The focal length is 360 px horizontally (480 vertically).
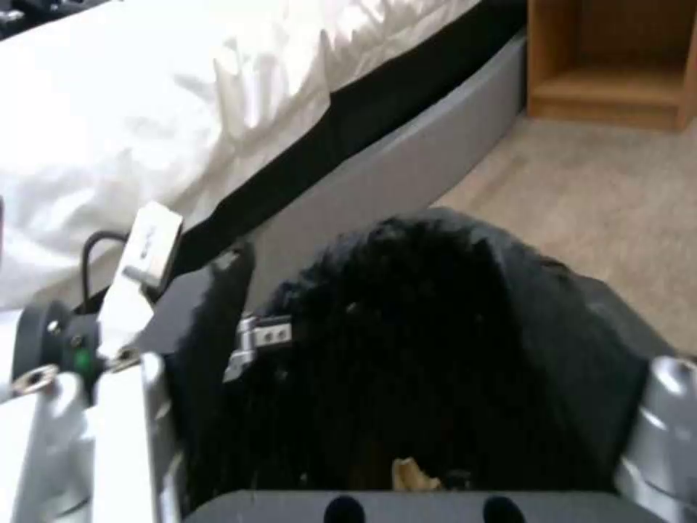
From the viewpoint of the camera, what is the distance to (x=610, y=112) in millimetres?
988

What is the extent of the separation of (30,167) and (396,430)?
549 mm

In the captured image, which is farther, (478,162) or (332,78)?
(478,162)

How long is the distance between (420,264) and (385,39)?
66.6 centimetres

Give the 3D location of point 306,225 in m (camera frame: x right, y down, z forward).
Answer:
(-0.103, -0.065, 0.835)

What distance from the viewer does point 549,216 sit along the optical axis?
32.40 inches

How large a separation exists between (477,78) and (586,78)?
37.9cm

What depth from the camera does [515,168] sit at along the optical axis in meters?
0.995

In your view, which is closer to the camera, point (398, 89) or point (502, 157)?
point (398, 89)

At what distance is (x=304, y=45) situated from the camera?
0.650 meters

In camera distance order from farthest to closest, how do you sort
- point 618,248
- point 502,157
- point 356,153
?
point 502,157, point 356,153, point 618,248

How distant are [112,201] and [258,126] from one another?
0.254 meters

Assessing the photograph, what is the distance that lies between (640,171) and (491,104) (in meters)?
0.393

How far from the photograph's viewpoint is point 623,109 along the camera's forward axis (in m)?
0.962

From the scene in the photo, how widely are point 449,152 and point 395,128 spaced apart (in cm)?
17.5

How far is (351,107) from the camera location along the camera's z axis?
822 mm

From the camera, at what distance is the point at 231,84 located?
60.4 centimetres

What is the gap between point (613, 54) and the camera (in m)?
1.143

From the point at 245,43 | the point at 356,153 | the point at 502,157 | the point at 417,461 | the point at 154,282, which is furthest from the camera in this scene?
the point at 502,157

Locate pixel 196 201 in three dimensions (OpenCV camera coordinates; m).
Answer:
(-0.272, -0.081, 0.625)

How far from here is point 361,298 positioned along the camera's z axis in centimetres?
27.8

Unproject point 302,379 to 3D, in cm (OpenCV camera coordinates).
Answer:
(-3.9, 7.2, 29.1)

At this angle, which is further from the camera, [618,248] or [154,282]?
[618,248]
